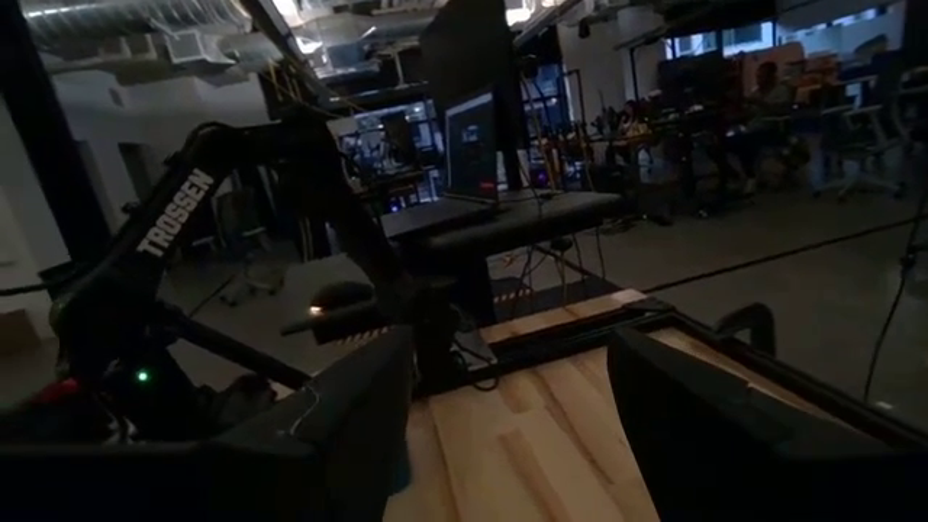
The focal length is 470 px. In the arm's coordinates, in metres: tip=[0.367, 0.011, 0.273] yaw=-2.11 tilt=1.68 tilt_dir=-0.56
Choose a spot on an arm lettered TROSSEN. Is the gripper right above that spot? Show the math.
Arm lettered TROSSEN: at (171, 215)
Spot straight below the gripper: below the image
Gap right in the image ≈ -0.272 m
Gap up in the image ≈ 0.310 m
Image right, in the arm's axes = (cos(yaw), sin(yaw)) = (cos(-2.11), sin(-2.11)) = (-0.513, -0.858)
Image up, in the arm's axes = (-sin(yaw), cos(yaw)) = (0.858, -0.513)
Move = gap right * image right + gap up * image up = -0.272 * (-0.513, -0.858) + 0.310 * (0.858, -0.513) = (0.406, 0.074) m
Target = tip + move = (0.367, 0.011) + (0.406, 0.074) = (0.773, 0.085) m
Length of the move = sqrt(0.406^2 + 0.074^2) = 0.413 m
Lined up (within 0.02 m)? 0.413 >= 0.02, so no
